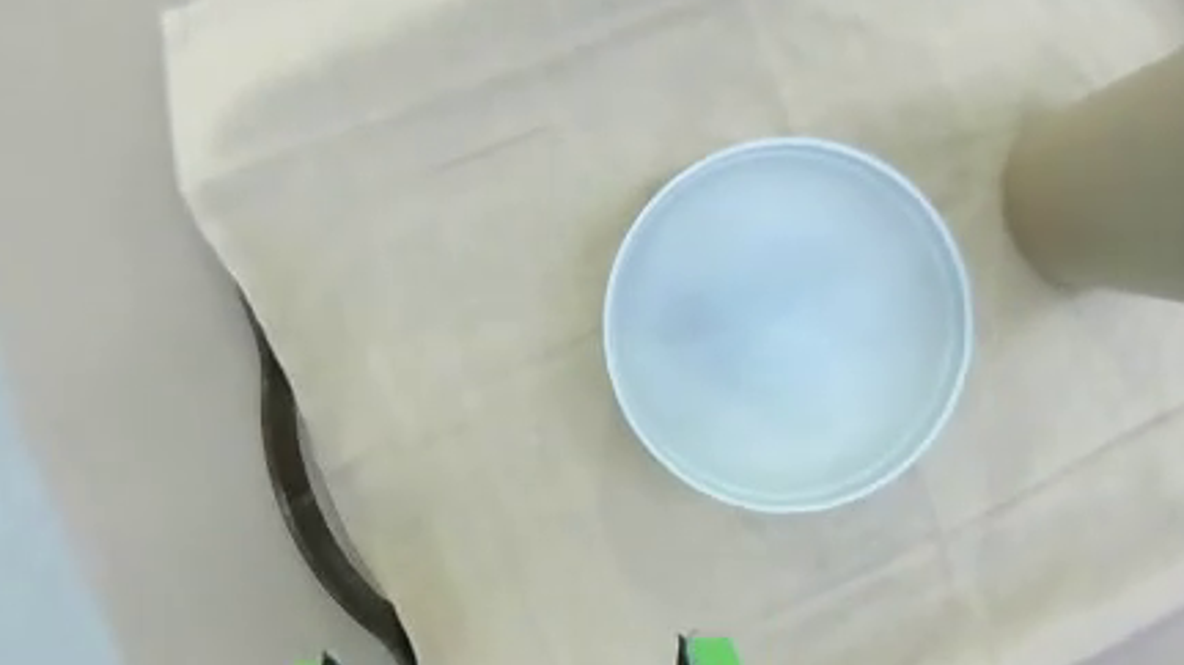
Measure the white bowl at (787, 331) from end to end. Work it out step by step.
Actual size: about 12.0 cm
Edges: (788, 138), (788, 509)
Apparent size = 509 - 138 = 371 px
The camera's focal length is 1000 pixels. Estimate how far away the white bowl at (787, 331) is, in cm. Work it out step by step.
Depth = focal length * actual size / apparent size = 1000 * 12.0 / 371 = 32.3 cm
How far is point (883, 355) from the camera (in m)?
0.324
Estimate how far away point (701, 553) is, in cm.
35.6
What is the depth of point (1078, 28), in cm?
33.1
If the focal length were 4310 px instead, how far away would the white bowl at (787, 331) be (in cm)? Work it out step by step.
Depth = focal length * actual size / apparent size = 4310 * 12.0 / 371 = 139.4 cm
